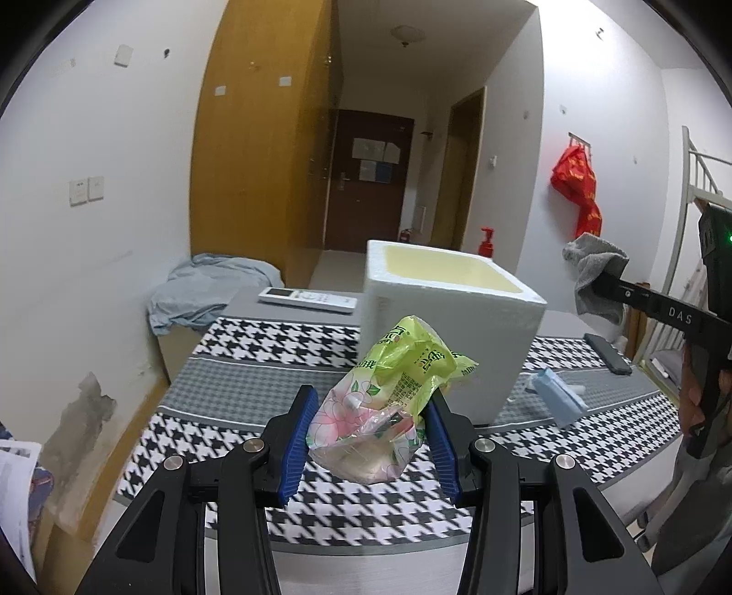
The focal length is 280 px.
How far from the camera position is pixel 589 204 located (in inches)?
45.46

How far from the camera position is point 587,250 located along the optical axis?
0.659 feet

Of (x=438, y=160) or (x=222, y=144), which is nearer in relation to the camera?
(x=222, y=144)

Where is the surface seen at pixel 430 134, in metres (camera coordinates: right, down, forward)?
(0.789, -2.331, 2.968)

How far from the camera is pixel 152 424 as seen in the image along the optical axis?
0.742 feet

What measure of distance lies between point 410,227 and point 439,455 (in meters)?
4.075

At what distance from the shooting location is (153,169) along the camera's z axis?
0.831m

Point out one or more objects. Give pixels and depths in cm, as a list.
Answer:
- towel [595,270]: 17.0 cm
- white foam box [488,336]: 24.3 cm
- blue face mask [556,394]: 29.4 cm
- crumpled blue cloth [206,289]: 109.9 cm
- white remote [307,300]: 52.4 cm

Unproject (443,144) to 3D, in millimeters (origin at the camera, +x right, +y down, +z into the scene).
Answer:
(812, -1880, 2560)

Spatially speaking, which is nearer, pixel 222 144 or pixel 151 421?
pixel 151 421

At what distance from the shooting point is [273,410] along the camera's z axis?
29.3 centimetres

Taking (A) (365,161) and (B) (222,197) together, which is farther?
(A) (365,161)

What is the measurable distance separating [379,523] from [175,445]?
0.212m

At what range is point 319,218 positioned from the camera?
2.958m

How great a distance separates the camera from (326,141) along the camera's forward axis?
256.9 cm

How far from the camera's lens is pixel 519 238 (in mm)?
1391

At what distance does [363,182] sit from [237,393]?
3.807 metres

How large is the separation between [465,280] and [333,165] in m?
3.713
